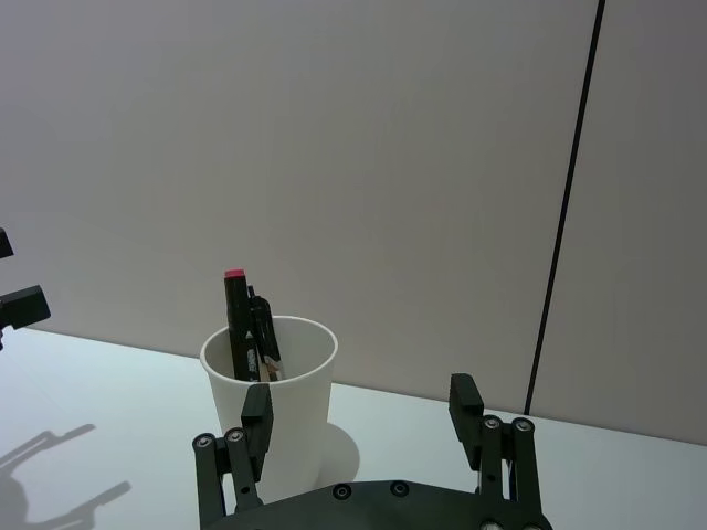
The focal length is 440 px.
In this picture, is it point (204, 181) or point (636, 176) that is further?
point (204, 181)

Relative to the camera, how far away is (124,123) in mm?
406

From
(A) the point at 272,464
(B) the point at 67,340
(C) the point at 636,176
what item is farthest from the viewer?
(B) the point at 67,340

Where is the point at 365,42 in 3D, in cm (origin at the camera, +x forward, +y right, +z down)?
(32.4, 1.1, -16.7)

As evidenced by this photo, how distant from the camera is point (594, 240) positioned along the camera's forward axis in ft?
1.067

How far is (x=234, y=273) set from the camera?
30.7 cm

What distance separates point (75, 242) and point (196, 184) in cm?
17.8

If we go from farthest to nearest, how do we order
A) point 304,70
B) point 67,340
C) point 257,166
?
point 67,340, point 257,166, point 304,70

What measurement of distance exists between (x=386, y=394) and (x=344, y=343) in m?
0.064

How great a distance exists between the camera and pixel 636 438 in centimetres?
35.9

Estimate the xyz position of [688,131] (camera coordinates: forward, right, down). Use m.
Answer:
(0.285, 0.224, -0.088)

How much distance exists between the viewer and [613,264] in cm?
32.7

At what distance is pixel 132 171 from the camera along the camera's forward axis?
0.423 m

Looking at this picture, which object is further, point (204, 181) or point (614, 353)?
point (204, 181)

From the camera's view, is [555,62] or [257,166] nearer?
[555,62]

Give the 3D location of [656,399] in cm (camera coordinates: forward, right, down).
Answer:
(35.2, 25.1, 10.9)

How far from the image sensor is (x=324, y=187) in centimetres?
37.3

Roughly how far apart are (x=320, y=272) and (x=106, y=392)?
0.817 feet

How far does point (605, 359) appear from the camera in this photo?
353 millimetres

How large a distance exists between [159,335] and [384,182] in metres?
0.313

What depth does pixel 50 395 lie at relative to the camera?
42.6 cm

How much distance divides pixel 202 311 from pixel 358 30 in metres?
0.310

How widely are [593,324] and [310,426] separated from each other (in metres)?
0.237
